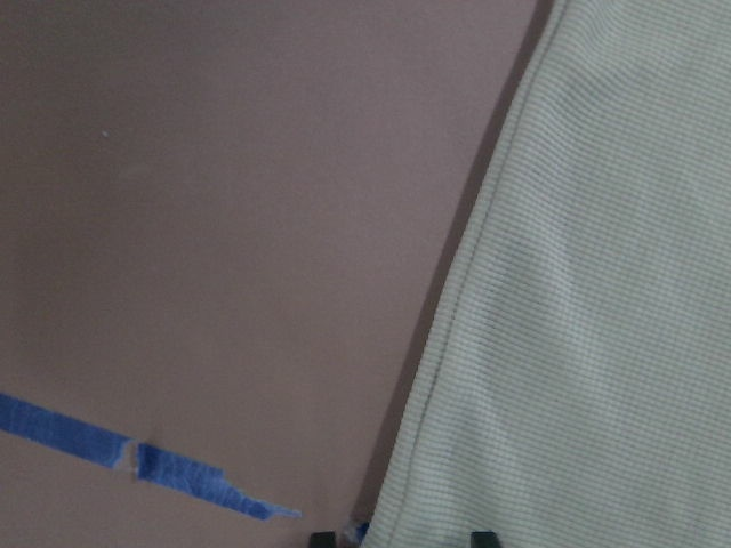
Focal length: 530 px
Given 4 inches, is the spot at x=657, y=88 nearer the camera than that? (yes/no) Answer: no
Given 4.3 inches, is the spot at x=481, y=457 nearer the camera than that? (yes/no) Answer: no
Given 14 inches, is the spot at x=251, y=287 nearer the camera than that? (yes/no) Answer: yes
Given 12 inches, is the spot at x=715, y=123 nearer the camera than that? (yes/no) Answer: yes
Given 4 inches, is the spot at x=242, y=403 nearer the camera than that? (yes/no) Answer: no
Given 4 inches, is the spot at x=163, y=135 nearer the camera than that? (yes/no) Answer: no
